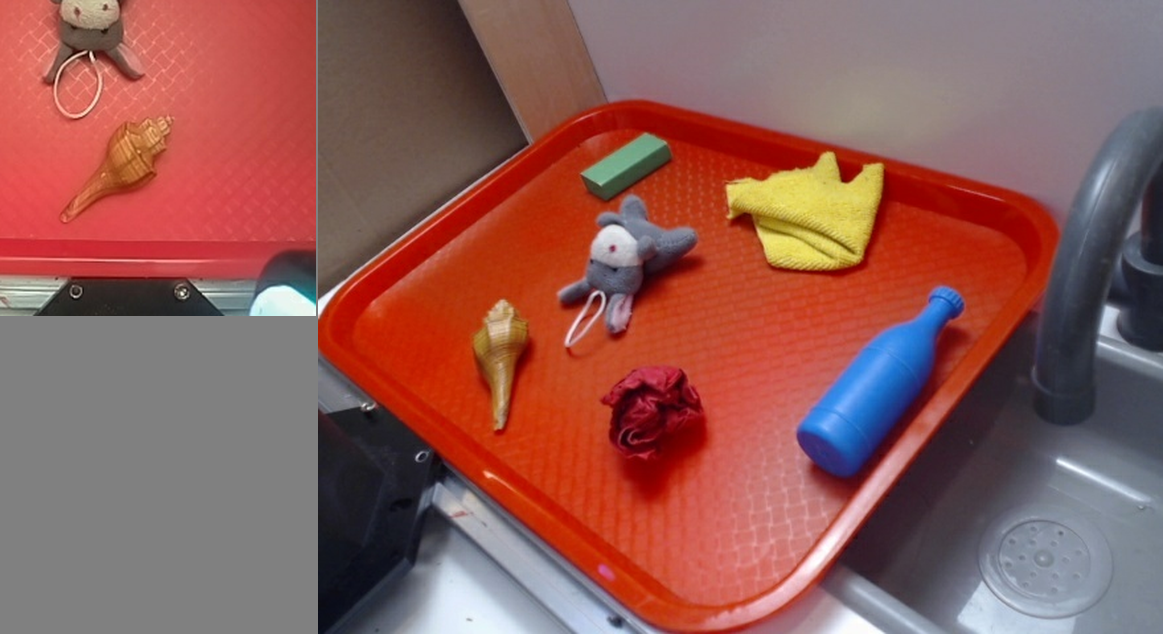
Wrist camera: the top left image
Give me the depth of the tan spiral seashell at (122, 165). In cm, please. 26.8 centimeters
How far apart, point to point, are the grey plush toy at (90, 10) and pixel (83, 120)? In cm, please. 6.6 centimeters
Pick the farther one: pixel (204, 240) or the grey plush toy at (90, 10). pixel (204, 240)
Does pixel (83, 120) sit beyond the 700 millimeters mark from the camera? no
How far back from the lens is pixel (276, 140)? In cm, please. 31.0 centimeters
